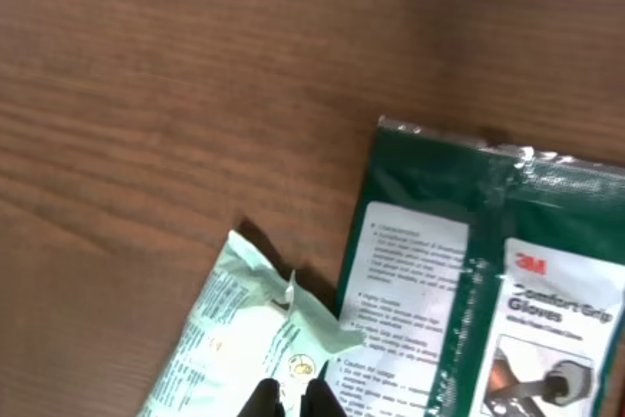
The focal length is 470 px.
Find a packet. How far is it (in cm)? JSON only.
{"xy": [502, 232], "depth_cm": 22.7}
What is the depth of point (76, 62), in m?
0.261
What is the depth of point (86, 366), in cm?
24.6
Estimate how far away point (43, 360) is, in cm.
24.8
